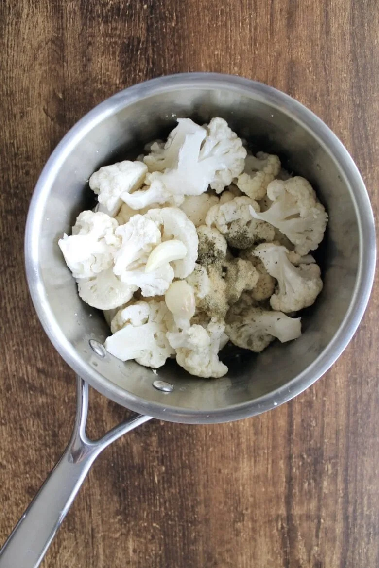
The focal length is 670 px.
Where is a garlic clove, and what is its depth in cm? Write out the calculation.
Position in the image: (180, 300)
Edge pixels: (177, 280), (184, 326)
Size in the image = √((184 − 177)² + (326 − 280)²) = 47 px
Physical size ≈ 2.7 cm
Distance from the camera = focal length × physical size ÷ size in the image = 670 × 2.7 ÷ 47 = 38.5 cm
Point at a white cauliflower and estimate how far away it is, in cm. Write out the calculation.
Position in the image: (191, 163)
Edge pixels: (127, 203), (236, 136)
Size in the image = √((236 − 127)² + (203 − 136)²) = 128 px
Physical size ≈ 7.5 cm
Distance from the camera = focal length × physical size ÷ size in the image = 670 × 7.5 ÷ 128 = 39.3 cm
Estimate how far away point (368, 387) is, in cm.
43.9
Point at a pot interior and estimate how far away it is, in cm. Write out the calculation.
Position in the image: (128, 143)
Edge pixels: (158, 93), (226, 416)
Size in the image = √((226 − 158)² + (416 − 93)²) = 330 px
Physical size ≈ 18.9 cm
Distance from the camera = focal length × physical size ÷ size in the image = 670 × 18.9 ÷ 330 = 38.4 cm
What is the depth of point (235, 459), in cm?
44.1
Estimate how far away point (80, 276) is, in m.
0.389
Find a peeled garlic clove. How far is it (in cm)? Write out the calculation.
Position in the image: (165, 254)
Edge pixels: (145, 266), (183, 243)
Size in the image = √((183 − 145)² + (266 − 243)²) = 44 px
Physical size ≈ 2.6 cm
Distance from the camera = focal length × physical size ÷ size in the image = 670 × 2.6 ÷ 44 = 39.6 cm
